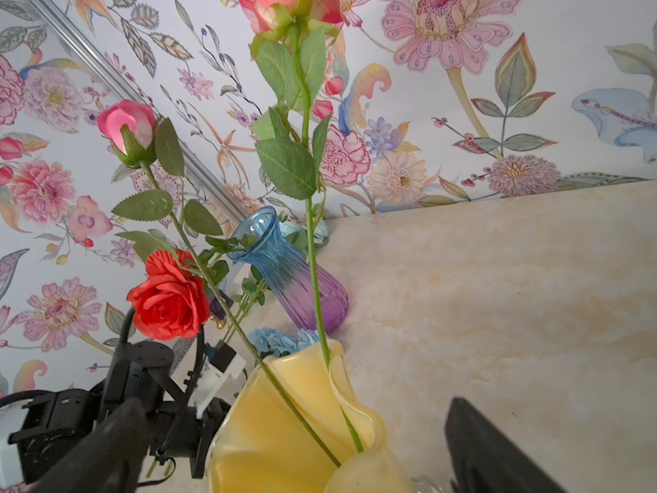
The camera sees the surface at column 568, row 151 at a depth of 47.0 cm.
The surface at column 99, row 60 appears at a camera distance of 74.5 cm.
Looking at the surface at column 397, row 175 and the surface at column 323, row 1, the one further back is the surface at column 397, row 175.
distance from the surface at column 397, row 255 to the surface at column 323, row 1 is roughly 44.5 cm
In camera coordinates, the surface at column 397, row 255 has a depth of 62.1 cm.
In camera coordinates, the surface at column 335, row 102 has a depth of 56.2 cm.
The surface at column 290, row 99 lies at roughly 24.5 cm from the camera.
